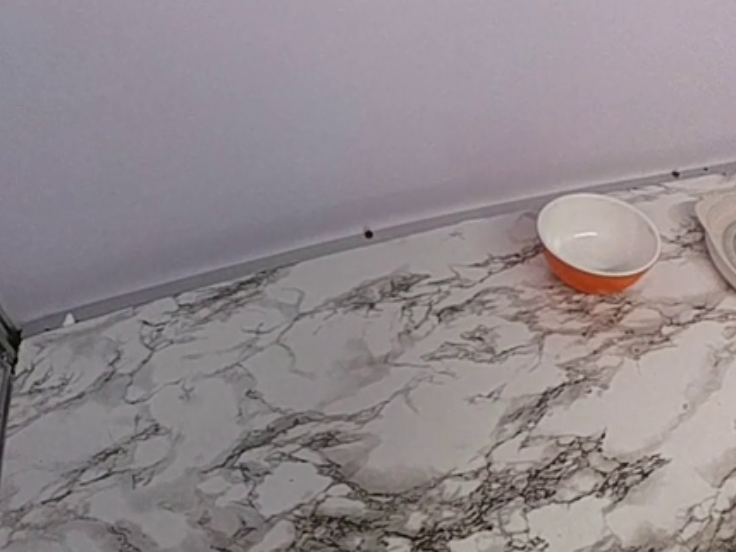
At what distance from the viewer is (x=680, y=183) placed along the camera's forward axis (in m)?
0.645

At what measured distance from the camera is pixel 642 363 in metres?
0.460

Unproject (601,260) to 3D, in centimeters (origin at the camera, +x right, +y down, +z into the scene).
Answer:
(22.4, -1.8, 53.0)

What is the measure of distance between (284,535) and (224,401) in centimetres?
13.6

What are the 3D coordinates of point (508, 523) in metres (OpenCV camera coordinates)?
(0.098, 0.172, 0.373)

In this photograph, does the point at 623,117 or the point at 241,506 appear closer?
the point at 241,506

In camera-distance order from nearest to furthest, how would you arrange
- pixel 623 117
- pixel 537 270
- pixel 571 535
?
pixel 571 535 < pixel 537 270 < pixel 623 117

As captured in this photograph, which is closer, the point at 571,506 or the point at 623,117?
the point at 571,506

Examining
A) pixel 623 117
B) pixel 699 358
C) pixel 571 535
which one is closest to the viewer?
pixel 571 535

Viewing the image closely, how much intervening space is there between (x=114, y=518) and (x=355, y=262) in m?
0.331

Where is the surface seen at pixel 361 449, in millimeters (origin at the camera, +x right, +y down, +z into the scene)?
(-5, 132, 431)

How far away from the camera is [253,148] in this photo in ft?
1.780

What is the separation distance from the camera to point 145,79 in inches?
18.47

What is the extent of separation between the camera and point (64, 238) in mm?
544

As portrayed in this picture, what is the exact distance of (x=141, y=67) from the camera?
1.511 feet

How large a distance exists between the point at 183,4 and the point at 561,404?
45.2 cm

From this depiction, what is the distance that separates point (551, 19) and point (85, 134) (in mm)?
455

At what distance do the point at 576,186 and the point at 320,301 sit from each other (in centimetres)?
34.1

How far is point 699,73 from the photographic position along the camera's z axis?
0.592 metres

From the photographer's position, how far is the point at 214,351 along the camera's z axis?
51.7 cm

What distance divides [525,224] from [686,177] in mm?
262

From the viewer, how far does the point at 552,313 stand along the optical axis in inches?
20.09
